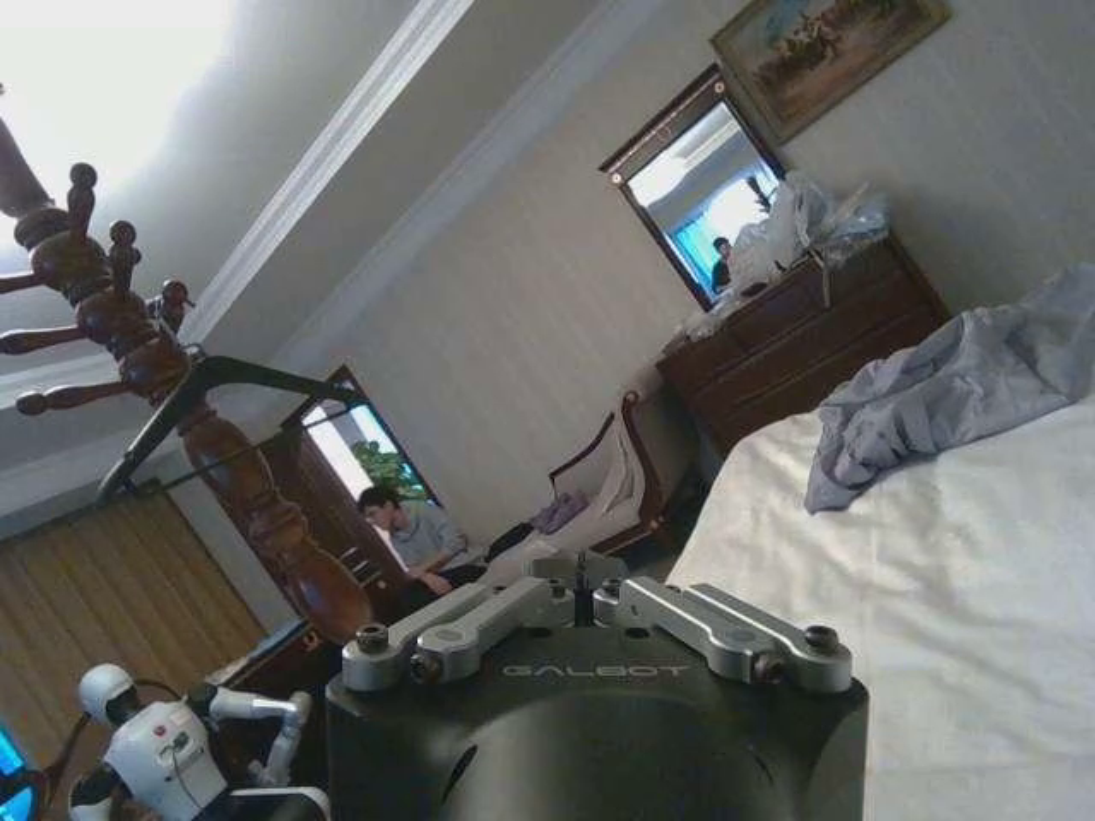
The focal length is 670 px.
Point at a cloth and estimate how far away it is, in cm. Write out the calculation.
Position in the image: (432, 534)
Opposite edges: (404, 560), (450, 522)
Span in pixels = √((450 - 404)² + (560 - 522)²) = 60 px
True span ≈ 36.4 cm
Depth = focal length · true span / span in pixels = 670 · 36.4 / 60 = 406.5 cm
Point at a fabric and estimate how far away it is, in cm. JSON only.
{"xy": [952, 577], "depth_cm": 68.2}
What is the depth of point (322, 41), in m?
2.534
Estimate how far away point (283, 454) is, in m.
5.148
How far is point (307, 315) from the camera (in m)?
4.715
